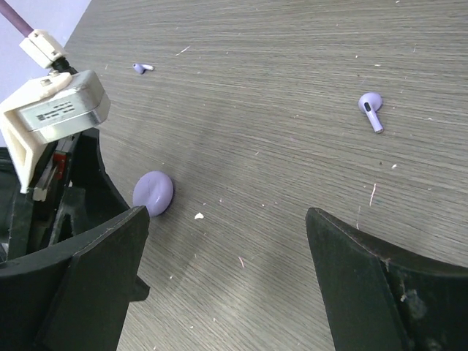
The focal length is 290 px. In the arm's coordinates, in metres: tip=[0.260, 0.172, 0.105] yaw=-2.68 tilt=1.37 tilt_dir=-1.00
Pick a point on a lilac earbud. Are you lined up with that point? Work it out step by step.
Lilac earbud: at (371, 102)
Where the gripper would land if lowered straight down: (287, 248)
Error right in the picture ≈ 0.081 m
Error up in the picture ≈ 0.096 m
Picture right, in the arm's axes = (cos(yaw), sin(yaw)) = (cos(-2.68), sin(-2.68)) = (-0.895, -0.445)
Picture up, in the arm's axes = (-sin(yaw), cos(yaw)) = (0.445, -0.895)
Move = error right × picture right + error up × picture up = 0.081 × (-0.895, -0.445) + 0.096 × (0.445, -0.895) = (-0.030, -0.122) m
New position = tip + move = (0.260, 0.172) + (-0.030, -0.122) = (0.230, 0.050) m
Distance to move = √((-0.030)² + (-0.122)²) = 0.126 m
Lined up (within 0.02 m)? 0.126 ≥ 0.02, so no
